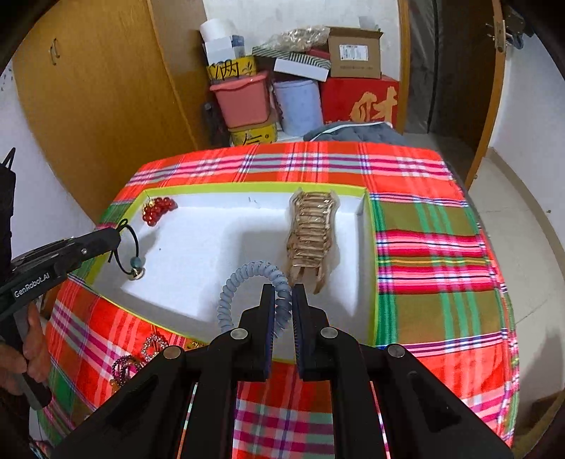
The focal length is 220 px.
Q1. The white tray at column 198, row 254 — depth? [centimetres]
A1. That's 20.7cm.

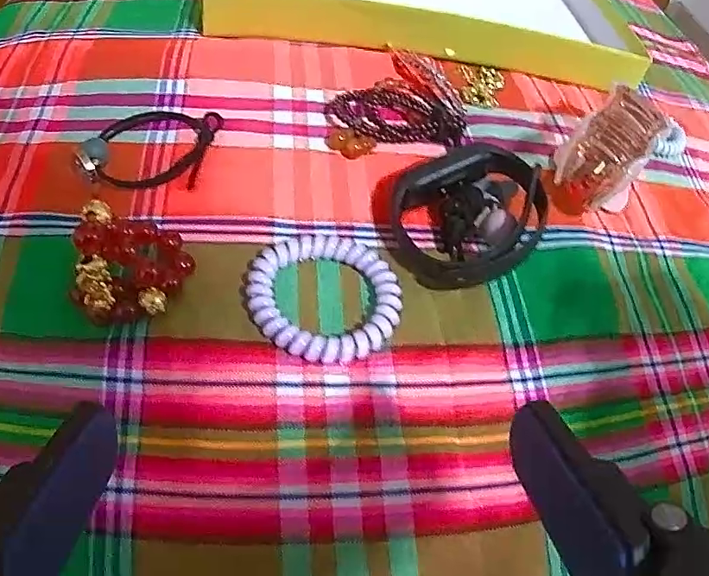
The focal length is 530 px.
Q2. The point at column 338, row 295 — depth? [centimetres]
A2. That's 19.2cm.

